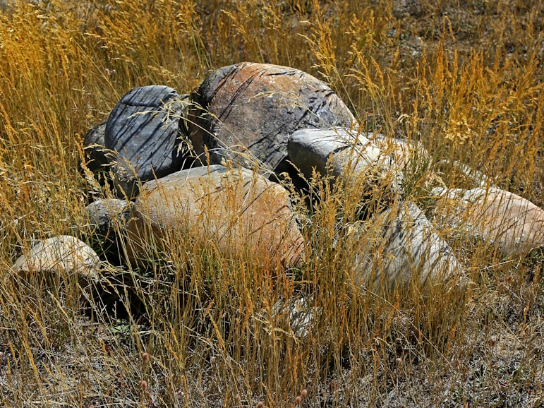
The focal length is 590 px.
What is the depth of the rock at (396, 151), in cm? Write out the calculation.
Opposite edges: (371, 143), (429, 156)
Actual span ~ 30.8 cm
Span in pixels = sqrt((429 - 371)**2 + (156 - 143)**2) = 59 px
Depth = focal length * actual span / span in pixels = 590 * 30.8 / 59 = 308.0 cm
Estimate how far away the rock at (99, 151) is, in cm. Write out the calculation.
Opposite edges: (93, 127), (102, 182)
Actual span ~ 34.5 cm
Span in pixels = sqrt((102 - 93)**2 + (182 - 127)**2) = 56 px
Depth = focal length * actual span / span in pixels = 590 * 34.5 / 56 = 363.5 cm
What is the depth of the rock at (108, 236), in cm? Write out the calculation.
Opposite edges: (114, 198), (114, 265)
Actual span ~ 33.9 cm
Span in pixels = 265 - 198 = 67 px
Depth = focal length * actual span / span in pixels = 590 * 33.9 / 67 = 298.5 cm
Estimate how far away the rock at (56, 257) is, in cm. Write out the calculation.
Opposite edges: (15, 260), (100, 268)
Actual span ~ 37.8 cm
Span in pixels = sqrt((100 - 15)**2 + (268 - 260)**2) = 85 px
Depth = focal length * actual span / span in pixels = 590 * 37.8 / 85 = 262.4 cm
